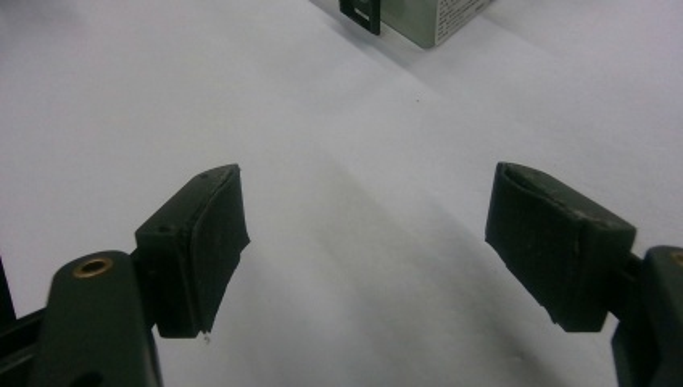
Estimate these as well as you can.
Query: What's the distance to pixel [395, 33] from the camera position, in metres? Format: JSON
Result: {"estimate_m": 0.171}
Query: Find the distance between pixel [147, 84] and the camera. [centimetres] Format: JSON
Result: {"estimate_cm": 19.3}
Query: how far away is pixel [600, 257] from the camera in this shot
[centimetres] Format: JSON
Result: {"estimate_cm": 6.8}
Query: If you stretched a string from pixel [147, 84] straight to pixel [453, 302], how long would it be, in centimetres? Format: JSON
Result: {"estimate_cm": 19.0}
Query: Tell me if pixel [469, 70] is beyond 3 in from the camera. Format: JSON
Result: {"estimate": true}
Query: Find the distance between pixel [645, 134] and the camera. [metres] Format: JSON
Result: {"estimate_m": 0.126}
